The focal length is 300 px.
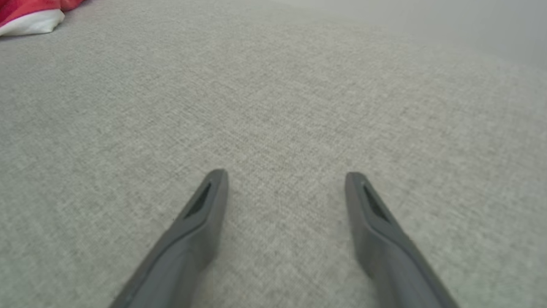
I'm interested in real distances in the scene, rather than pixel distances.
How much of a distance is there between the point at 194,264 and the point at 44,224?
2.50 inches

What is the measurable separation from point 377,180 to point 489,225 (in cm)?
3.9

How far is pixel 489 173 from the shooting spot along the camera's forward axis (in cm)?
11.2

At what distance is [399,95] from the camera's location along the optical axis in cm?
15.5

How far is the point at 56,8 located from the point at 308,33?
20.3 centimetres

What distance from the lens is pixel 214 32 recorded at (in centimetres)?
23.1

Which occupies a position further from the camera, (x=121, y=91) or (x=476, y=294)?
(x=121, y=91)

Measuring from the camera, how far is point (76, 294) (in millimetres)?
85

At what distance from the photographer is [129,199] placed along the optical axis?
0.359 feet

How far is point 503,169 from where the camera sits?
4.47 inches

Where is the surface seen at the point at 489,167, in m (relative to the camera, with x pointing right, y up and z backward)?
(0.086, -0.005, -0.114)

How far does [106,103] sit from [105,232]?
83 millimetres

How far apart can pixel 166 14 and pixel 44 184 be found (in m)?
0.202

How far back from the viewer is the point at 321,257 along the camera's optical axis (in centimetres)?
8.9

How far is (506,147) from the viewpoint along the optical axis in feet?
0.403

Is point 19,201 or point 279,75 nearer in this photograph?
point 19,201

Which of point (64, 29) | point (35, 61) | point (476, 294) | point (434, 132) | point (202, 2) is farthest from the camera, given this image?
point (202, 2)

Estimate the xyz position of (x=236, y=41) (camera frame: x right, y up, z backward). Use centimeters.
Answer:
(-2.6, 7.9, -21.5)

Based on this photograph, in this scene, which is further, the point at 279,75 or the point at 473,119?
the point at 279,75

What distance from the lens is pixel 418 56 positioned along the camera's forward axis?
19.7cm

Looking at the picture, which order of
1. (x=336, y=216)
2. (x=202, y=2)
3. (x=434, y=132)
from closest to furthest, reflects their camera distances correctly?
(x=336, y=216) < (x=434, y=132) < (x=202, y=2)

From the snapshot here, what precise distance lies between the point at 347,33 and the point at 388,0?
0.386m

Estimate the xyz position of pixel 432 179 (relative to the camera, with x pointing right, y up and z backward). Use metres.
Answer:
(0.060, -0.010, -0.110)
